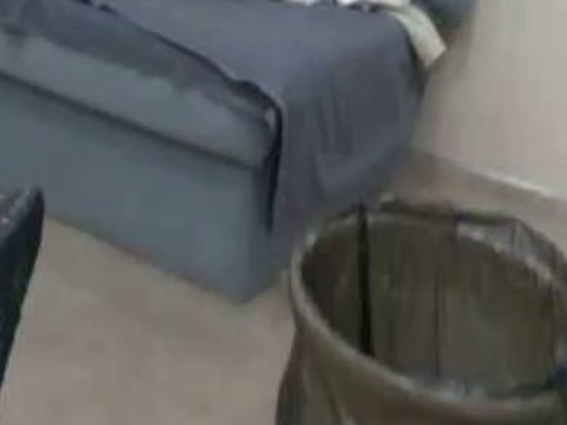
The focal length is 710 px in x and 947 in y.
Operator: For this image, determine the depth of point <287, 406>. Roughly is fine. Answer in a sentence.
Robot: Point <287, 406> is at a depth of 58 centimeters.
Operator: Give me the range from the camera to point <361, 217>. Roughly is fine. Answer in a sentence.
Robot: The z-distance from the camera to point <361, 217> is 66 centimeters.
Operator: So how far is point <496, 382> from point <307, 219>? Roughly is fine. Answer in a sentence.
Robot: Point <307, 219> lies at a distance from point <496, 382> of about 44 centimeters.
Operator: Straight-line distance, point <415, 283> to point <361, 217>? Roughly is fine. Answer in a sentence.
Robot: The distance separating point <415, 283> and point <361, 217> is roughly 7 centimeters.
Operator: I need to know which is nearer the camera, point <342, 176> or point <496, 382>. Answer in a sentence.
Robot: Point <342, 176> and point <496, 382> differ in depth, and the closer of them is point <496, 382>.
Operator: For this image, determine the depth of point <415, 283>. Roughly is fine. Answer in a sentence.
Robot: The camera's distance to point <415, 283> comes out to 68 centimeters.
